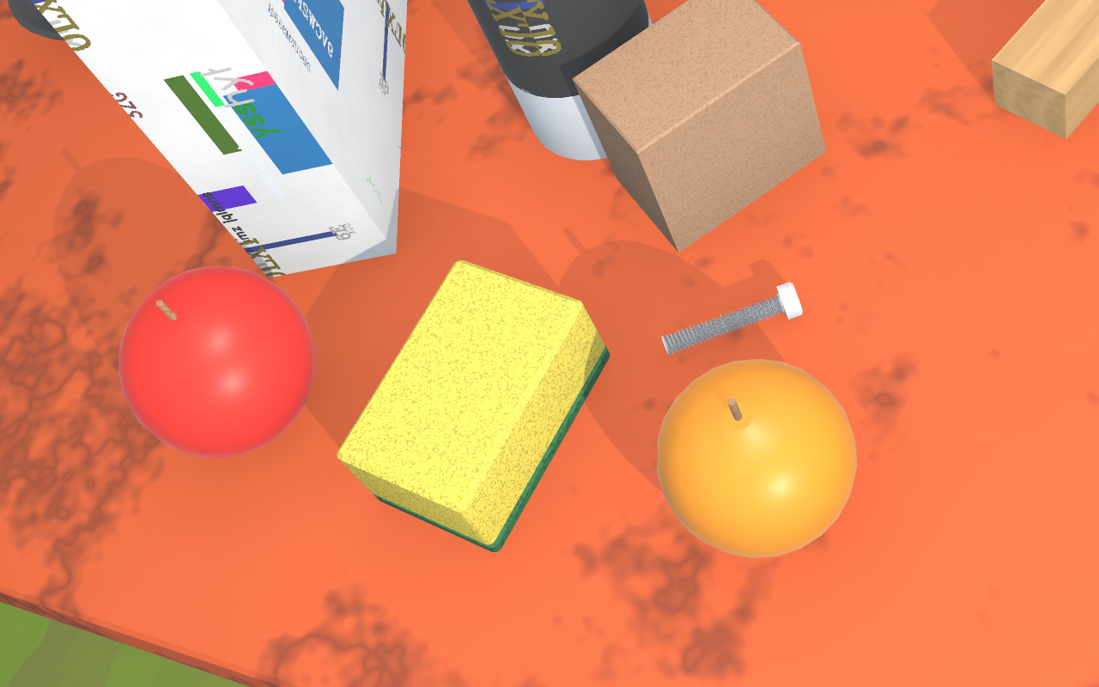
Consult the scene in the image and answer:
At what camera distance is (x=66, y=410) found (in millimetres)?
614

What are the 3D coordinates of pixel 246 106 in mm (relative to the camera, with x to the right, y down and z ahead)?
(-105, -82, 523)

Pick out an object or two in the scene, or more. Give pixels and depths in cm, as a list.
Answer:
- bolt [737, 319]: 53.0 cm

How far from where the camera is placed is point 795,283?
54.0 cm

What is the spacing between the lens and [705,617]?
0.489 metres

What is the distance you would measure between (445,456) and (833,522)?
129 millimetres

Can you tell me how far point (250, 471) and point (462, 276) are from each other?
115mm

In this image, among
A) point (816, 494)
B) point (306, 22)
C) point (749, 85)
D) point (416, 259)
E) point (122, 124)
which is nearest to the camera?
point (816, 494)

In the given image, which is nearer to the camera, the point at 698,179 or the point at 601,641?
the point at 601,641

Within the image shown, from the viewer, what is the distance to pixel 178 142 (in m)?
0.539

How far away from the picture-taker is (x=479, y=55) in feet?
2.108

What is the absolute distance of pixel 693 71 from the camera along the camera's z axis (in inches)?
20.43

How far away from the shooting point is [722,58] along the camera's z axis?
0.518 metres

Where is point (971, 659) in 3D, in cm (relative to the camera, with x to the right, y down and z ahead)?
(12.8, 9.6, 45.7)

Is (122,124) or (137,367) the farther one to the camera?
(122,124)

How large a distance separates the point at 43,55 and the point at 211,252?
17.4 cm

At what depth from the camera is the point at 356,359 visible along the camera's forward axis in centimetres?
58.2

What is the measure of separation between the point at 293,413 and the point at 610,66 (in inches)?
6.71
